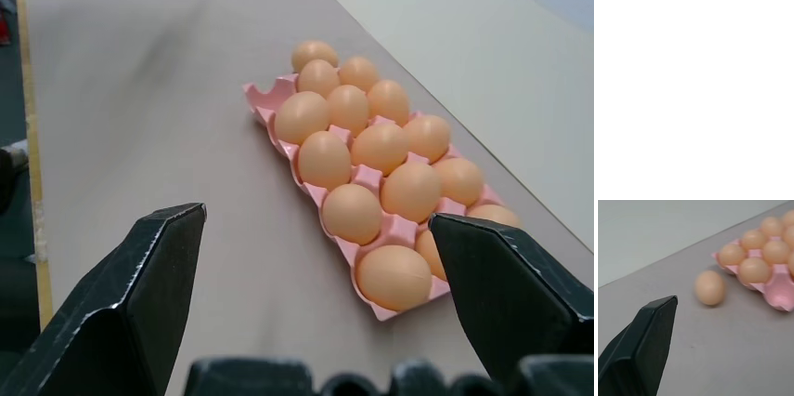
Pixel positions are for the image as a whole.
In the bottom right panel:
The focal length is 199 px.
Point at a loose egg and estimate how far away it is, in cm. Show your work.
Location: (710, 288)
Opposite edges: (710, 270), (710, 305)
Size in the image = 305 - 270 = 35 px
Real size ~ 4.5 cm
Depth = focal length * real size / size in the image = 199 * 4.5 / 35 = 25.6 cm
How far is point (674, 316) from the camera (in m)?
0.098
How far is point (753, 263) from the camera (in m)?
0.244
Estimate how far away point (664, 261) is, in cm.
31.0
